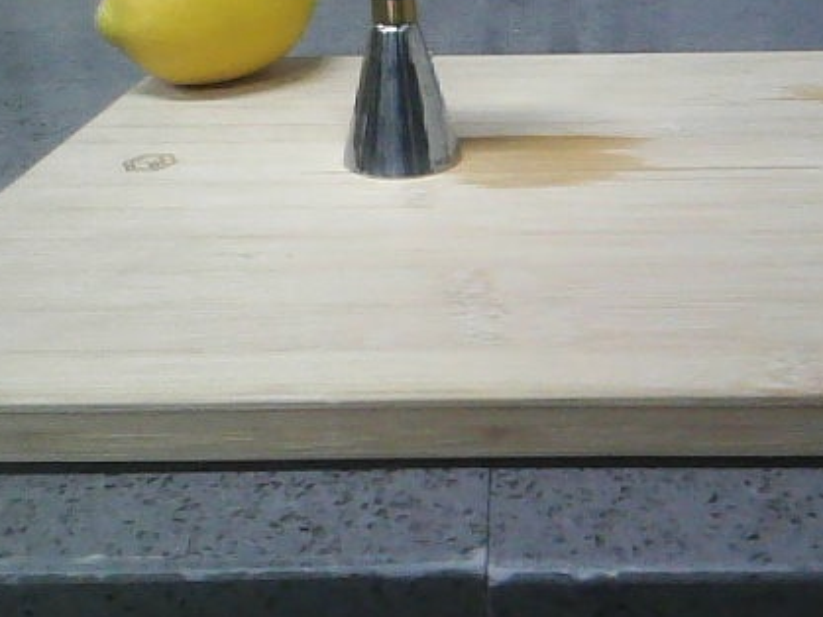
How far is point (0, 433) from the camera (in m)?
0.205
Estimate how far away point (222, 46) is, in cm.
38.3
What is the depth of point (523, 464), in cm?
20.8
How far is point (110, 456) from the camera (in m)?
0.208
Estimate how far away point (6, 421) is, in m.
0.204
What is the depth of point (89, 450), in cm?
20.7
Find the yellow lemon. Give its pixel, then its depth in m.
(193, 6), 0.377 m
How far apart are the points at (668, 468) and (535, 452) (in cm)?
2.9
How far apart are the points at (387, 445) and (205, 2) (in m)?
0.237
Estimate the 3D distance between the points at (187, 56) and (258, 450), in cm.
22.0
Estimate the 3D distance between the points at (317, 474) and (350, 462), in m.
0.008
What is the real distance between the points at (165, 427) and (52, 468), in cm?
2.8
